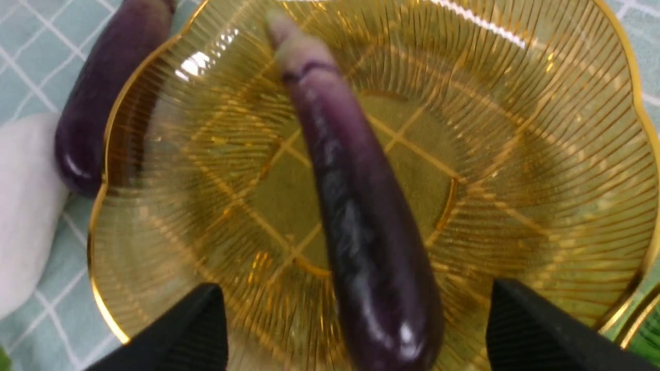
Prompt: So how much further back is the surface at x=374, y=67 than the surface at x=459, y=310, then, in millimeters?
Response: 55

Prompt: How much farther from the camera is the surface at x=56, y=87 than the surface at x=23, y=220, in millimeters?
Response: 83

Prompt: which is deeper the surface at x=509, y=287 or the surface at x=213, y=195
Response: surface at x=213, y=195

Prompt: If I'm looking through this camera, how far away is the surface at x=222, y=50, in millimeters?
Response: 263

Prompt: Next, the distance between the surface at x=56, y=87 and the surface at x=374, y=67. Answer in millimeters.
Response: 232

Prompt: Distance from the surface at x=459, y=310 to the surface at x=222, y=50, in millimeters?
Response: 187

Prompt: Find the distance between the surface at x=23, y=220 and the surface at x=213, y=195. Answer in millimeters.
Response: 100

